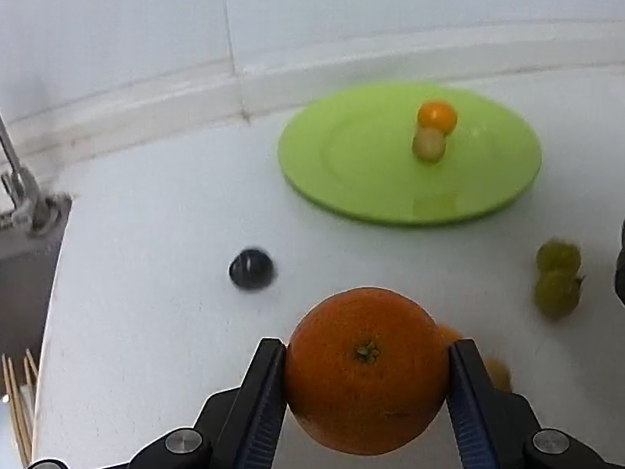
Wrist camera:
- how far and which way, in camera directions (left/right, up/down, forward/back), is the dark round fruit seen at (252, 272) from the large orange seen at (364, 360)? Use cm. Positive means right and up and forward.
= [-6.9, 0.1, 19.0]
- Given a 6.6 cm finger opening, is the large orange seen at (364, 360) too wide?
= No.
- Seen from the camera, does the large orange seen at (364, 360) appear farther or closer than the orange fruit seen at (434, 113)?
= closer
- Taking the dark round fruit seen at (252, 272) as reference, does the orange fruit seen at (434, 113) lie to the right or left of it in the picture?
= right
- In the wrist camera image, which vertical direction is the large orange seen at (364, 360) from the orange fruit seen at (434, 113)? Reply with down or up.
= down
